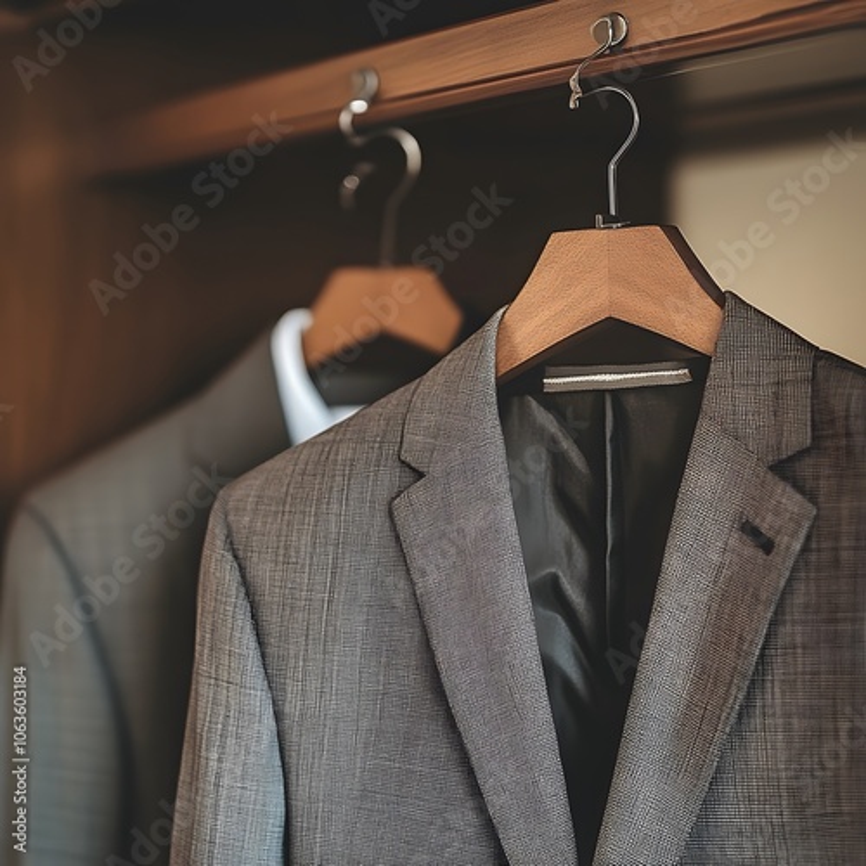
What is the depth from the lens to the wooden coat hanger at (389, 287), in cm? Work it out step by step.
Opposite edges: (365, 68), (316, 368)
Physical span across the view ≈ 29.3 cm
Span in the image = √((365 - 316)² + (368 - 68)²) = 304 px
Focal length ≈ 1310 px
Distance = focal length × physical span / span in the image = 1310 × 29.3 / 304 = 126.3 cm
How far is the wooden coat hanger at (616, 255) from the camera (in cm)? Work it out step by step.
Opposite edges: (621, 15), (498, 383)
Physical span across the view ≈ 27.7 cm
Span in the image = √((621 - 498)² + (383 - 15)²) = 388 px
Distance = focal length × physical span / span in the image = 1310 × 27.7 / 388 = 93.5 cm
